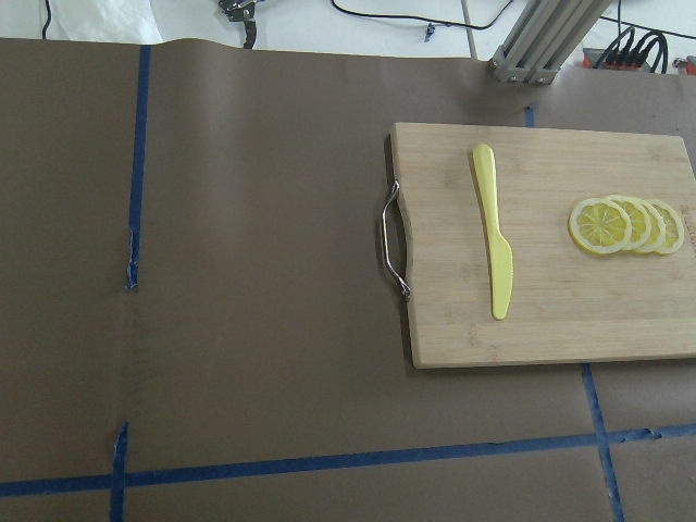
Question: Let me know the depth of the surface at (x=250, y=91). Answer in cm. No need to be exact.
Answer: I'd say 51 cm.

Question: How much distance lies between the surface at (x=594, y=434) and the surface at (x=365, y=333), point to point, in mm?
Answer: Roughly 222 mm in a straight line.

